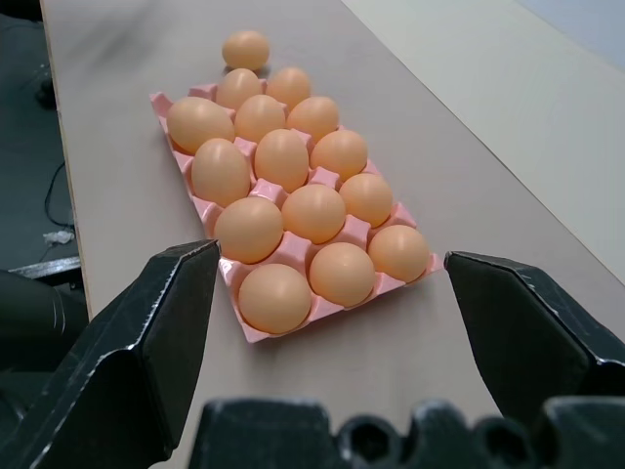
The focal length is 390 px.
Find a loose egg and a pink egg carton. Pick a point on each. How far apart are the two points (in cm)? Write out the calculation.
Loose egg: pixel (245, 50), depth ≈ 38.5 cm
Pink egg carton: pixel (207, 210), depth ≈ 24.4 cm
Offset across the image ≈ 16.9 cm
Depth offset = 38.5 - 24.4 = 14.1 cm
Straight-line distance = √(offset across the image² + depth offset²) = √(16.9² + 14.1²) = 22.0 cm
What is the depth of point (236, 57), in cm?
38.4
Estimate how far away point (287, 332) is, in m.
0.21
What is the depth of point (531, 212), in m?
0.34
